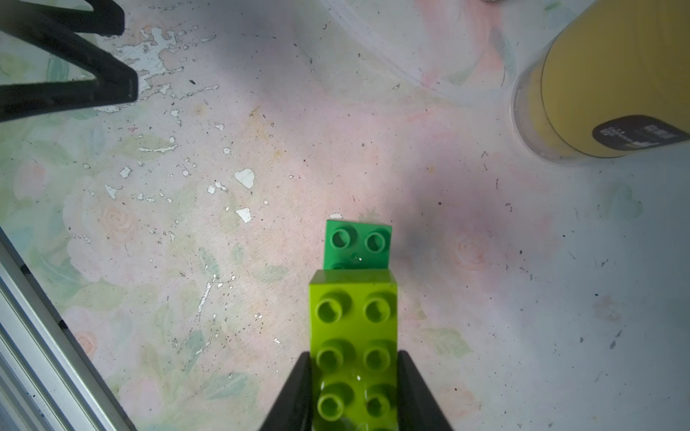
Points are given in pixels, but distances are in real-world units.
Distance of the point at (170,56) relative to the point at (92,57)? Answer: 6.9 inches
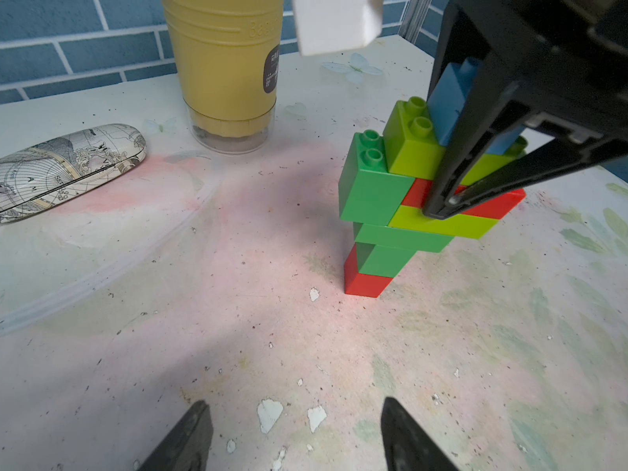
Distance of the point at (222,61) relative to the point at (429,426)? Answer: 13.4 inches
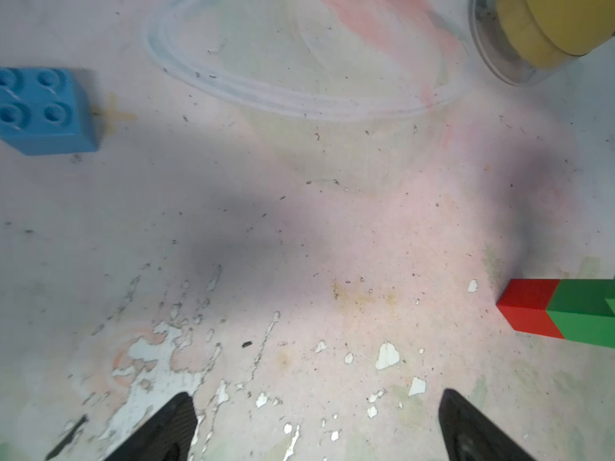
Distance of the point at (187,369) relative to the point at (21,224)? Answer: 4.4 inches
